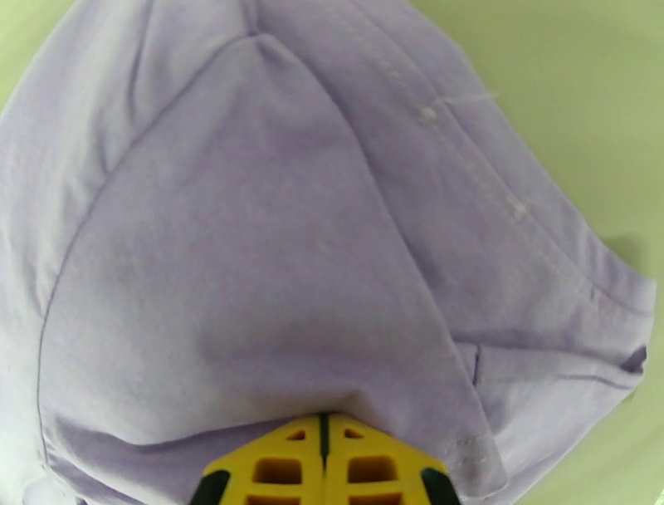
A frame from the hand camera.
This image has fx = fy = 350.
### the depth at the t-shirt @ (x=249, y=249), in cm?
Around 8.3 centimetres

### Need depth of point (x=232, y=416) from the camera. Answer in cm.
Around 8.9 centimetres

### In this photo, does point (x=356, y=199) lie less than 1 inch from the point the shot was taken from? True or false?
False

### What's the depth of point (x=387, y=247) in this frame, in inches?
Around 3.3 inches

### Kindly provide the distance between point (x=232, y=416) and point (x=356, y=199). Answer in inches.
Around 2.7 inches

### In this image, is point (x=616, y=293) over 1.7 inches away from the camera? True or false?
True

